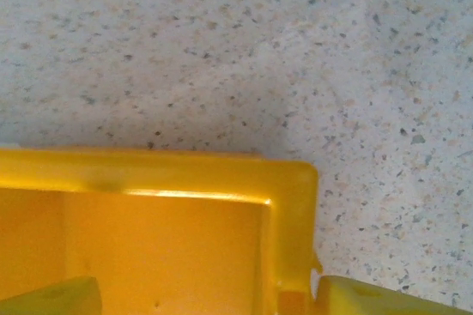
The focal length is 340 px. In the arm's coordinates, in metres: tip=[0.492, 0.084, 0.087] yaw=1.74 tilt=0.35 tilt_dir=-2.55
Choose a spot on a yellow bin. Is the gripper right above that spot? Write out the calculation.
Yellow bin: pixel (98, 169)
Where the gripper would land: (227, 221)
Gap right in the image ≈ -0.025 m
Gap up in the image ≈ 0.036 m
Image right, in the arm's axes = (cos(yaw), sin(yaw)) = (cos(1.74), sin(1.74)) = (-0.168, 0.986)
Image up, in the arm's axes = (-sin(yaw), cos(yaw)) = (-0.986, -0.168)
Move = gap right × image right + gap up × image up = -0.025 × (-0.168, 0.986) + 0.036 × (-0.986, -0.168) = (-0.031, -0.031) m
Target = tip + move = (0.492, 0.084) + (-0.031, -0.031) = (0.461, 0.053) m
Distance to move = √((-0.031)² + (-0.031)²) = 0.044 m
Lined up (within 0.02 m)? 0.044 ≥ 0.02, so no
